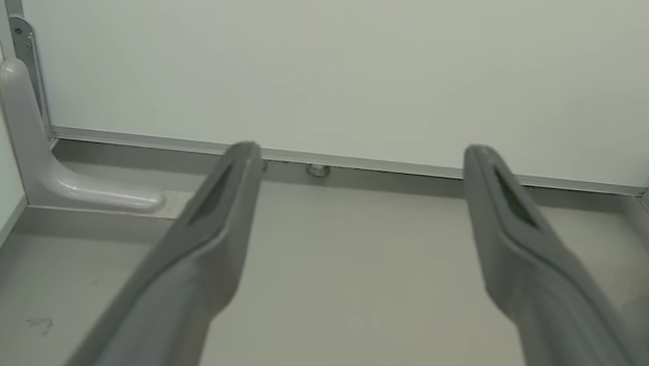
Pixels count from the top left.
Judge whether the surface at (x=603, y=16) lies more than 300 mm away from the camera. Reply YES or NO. YES
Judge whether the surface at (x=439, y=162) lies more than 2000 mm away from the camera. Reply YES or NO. NO
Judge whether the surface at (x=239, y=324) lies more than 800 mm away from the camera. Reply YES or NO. NO
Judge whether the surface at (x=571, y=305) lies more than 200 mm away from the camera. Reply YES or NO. NO
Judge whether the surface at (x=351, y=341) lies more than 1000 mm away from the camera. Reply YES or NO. NO
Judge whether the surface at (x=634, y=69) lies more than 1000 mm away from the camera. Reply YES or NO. NO
